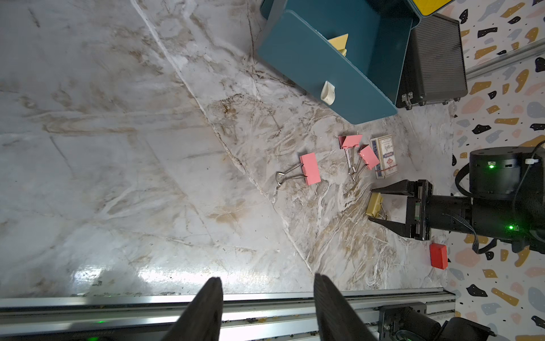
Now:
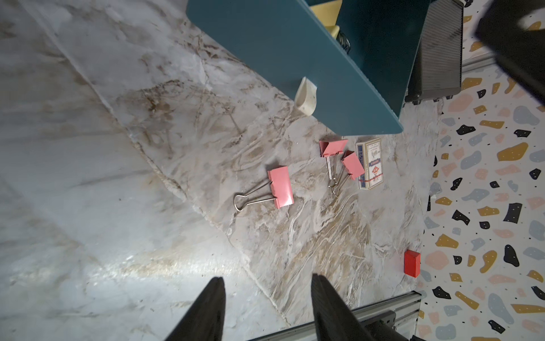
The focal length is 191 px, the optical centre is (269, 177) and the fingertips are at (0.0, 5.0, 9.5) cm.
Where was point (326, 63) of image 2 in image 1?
[339, 70]
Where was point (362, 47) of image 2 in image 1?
[366, 62]
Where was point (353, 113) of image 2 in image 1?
[360, 103]
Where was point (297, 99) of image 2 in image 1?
[322, 95]
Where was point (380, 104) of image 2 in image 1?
[377, 93]
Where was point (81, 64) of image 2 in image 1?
[191, 86]
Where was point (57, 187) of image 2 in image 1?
[176, 158]
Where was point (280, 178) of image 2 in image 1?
[309, 162]
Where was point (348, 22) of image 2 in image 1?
[355, 48]
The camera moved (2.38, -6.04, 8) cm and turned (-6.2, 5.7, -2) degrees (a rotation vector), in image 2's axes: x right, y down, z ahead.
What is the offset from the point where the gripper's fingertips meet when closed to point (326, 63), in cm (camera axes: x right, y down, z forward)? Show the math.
Same point in image 1: (339, 70)
Lens distortion: small, but non-square pixels can throw off triangulation
Depth by eye ≈ 12.4 cm
Right of the camera ≈ 3.7 cm
Down from the camera ≈ -6.9 cm
From the fingertips = (right, down, depth) - fingertips = (3.7, -6.9, 12.4) - (0.0, 5.0, 9.5) = (3.7, -11.9, 2.9) cm
Between the fingers? no
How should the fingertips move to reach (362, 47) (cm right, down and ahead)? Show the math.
Same point in image 1: (366, 62)
Lens distortion: small
Corrected for the turn = (366, 62) rotated by (6.2, -5.7, 2) degrees = (353, 42)
Parallax in x = 353 - 362 = -9 px, too small to triangulate
Depth by eye ≈ 22.5 cm
Right of the camera ≈ 11.0 cm
Down from the camera ≈ -14.3 cm
From the fingertips = (right, down, depth) - fingertips = (11.0, -14.3, 22.5) - (0.0, 5.0, 9.5) = (11.0, -19.3, 13.0) cm
Between the fingers? no
